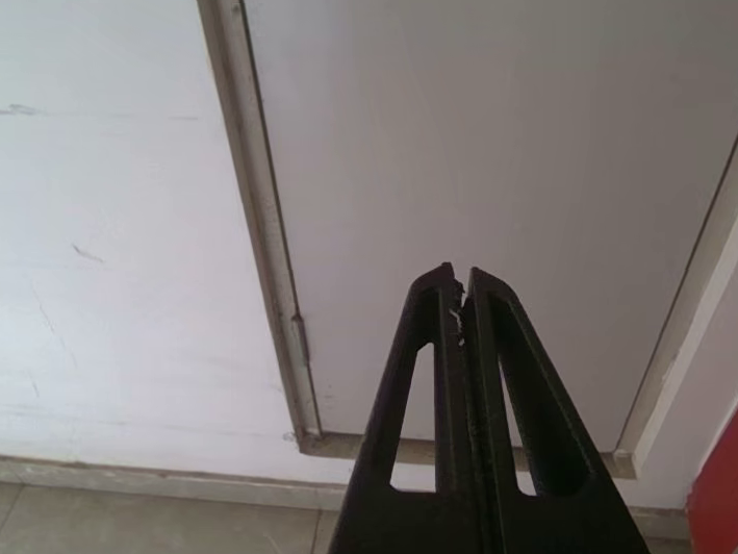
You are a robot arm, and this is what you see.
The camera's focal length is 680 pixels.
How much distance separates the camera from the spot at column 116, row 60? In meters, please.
0.70 meters
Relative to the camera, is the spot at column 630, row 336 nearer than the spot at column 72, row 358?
yes
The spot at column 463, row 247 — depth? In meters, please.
0.84 meters
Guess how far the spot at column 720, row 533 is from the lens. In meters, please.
0.92 meters
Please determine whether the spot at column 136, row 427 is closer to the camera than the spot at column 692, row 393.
no
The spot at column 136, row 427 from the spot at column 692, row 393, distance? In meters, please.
0.89 meters
